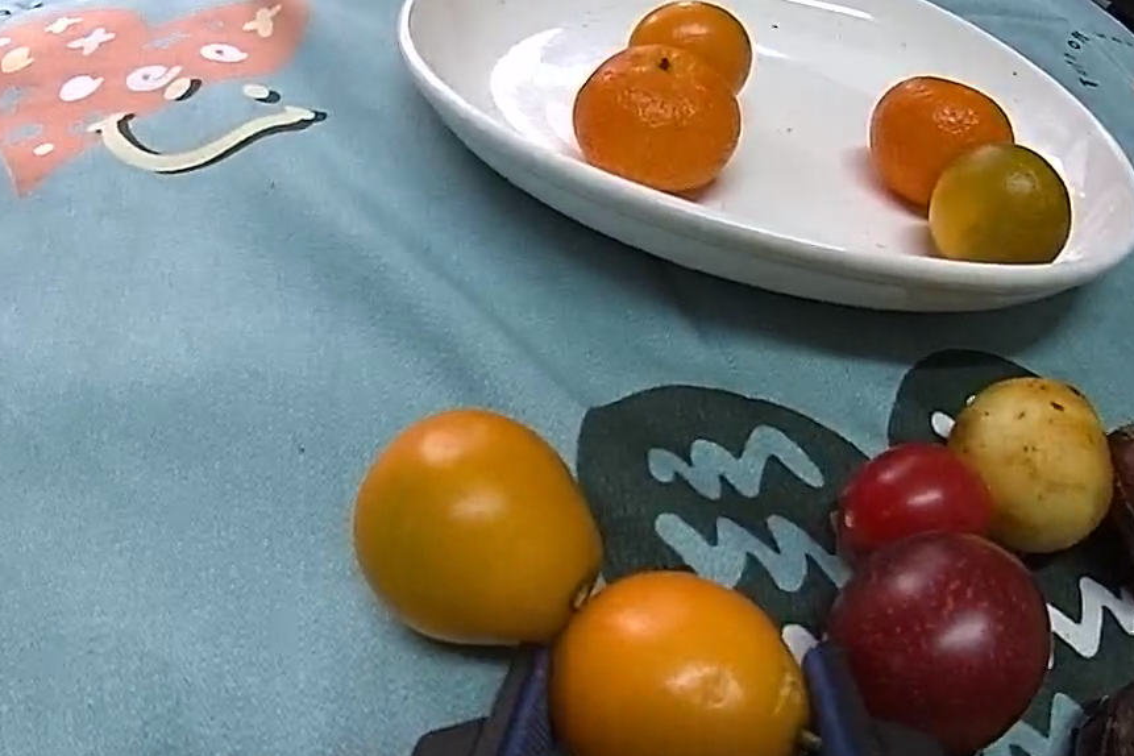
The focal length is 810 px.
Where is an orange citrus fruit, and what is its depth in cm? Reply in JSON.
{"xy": [678, 692], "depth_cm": 10.6}
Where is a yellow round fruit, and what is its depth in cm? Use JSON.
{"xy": [1034, 465], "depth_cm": 15.2}
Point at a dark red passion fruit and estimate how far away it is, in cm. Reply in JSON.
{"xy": [942, 639], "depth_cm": 11.4}
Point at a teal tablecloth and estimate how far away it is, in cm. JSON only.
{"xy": [17, 478], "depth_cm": 12.7}
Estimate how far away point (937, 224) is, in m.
0.211
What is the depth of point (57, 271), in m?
0.161
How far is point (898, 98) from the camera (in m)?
0.221
